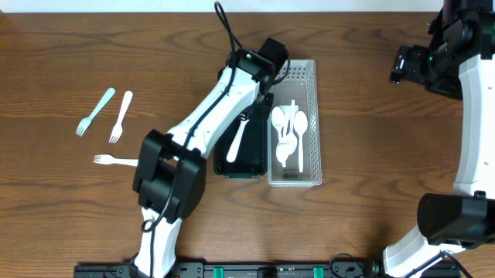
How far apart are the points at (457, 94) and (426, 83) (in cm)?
5.7
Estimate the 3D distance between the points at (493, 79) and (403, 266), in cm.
35.1
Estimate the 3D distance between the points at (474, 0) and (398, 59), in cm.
16.1
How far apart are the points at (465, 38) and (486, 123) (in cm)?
11.4
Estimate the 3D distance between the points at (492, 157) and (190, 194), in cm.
38.4
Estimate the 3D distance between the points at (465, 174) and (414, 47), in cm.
27.7
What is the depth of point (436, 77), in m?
0.585
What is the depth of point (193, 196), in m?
0.517
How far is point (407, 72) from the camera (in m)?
0.623
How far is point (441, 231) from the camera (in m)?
0.462
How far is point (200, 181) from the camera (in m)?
0.510
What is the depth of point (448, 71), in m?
0.546
